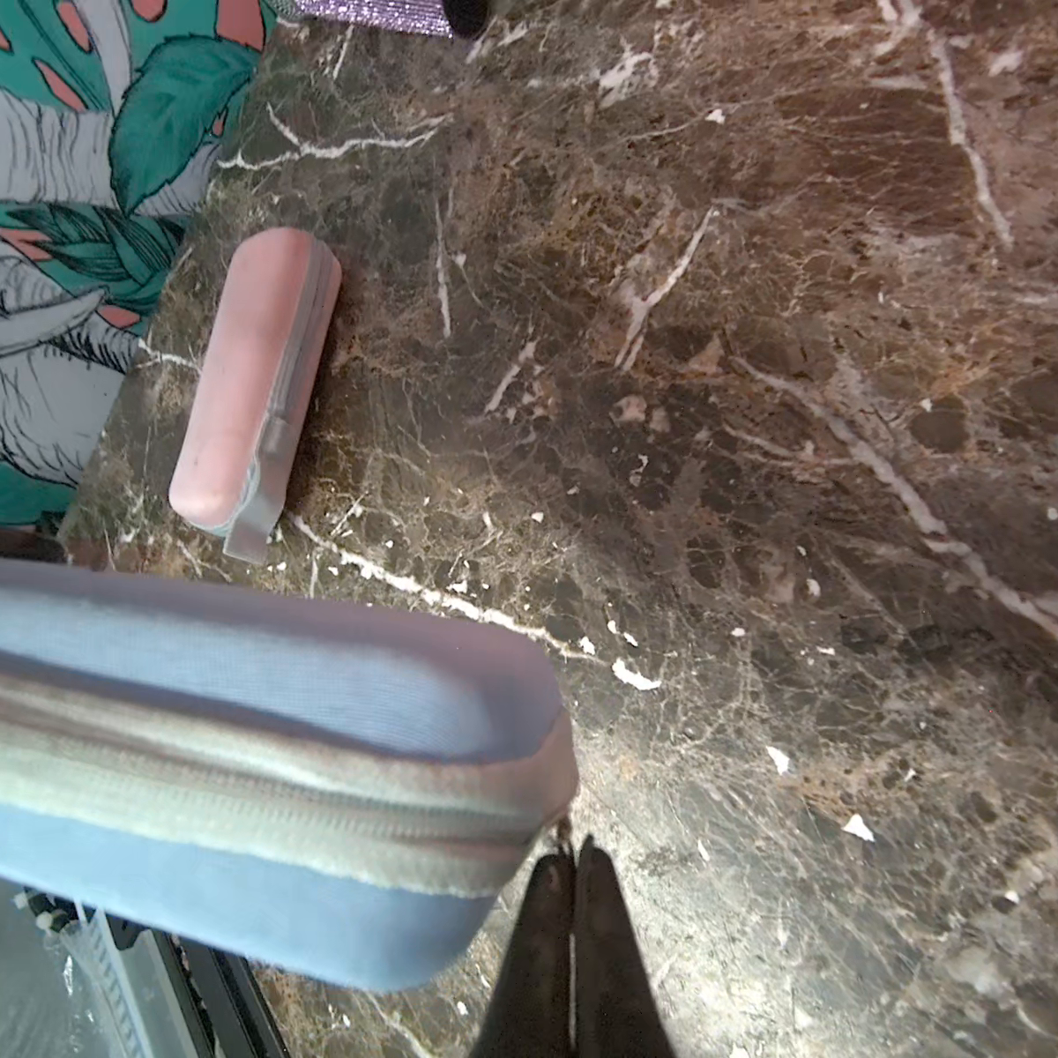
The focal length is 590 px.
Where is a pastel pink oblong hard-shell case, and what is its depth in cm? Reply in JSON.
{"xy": [286, 273], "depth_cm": 34.6}
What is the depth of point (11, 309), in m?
0.499
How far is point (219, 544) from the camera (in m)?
0.402
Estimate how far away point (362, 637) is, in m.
0.089
